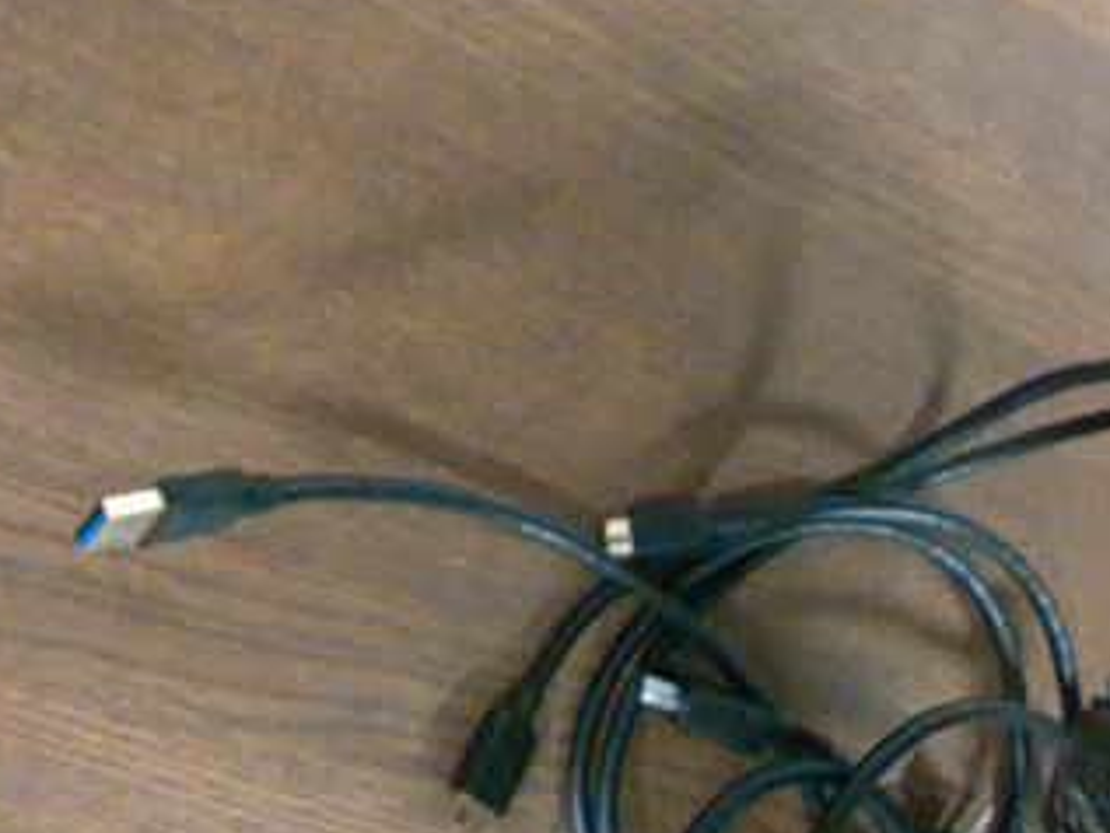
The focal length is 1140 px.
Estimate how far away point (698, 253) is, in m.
0.305
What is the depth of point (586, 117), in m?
0.299
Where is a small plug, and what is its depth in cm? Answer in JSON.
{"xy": [190, 505], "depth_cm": 23.8}
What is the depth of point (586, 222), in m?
0.294
